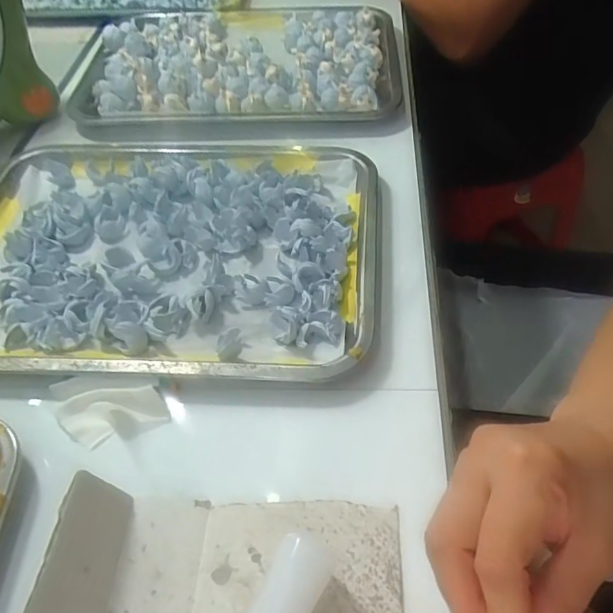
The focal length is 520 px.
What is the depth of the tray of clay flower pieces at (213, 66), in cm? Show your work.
Opposite edges: (83, 74), (400, 66)
Physical size ~ 35.5 cm
Size in the image = sqrt((400 - 83)**2 + (74 - 66)**2) = 317 px
Distance from the camera = focal length * physical size / size in the image = 520 * 35.5 / 317 = 58.2 cm
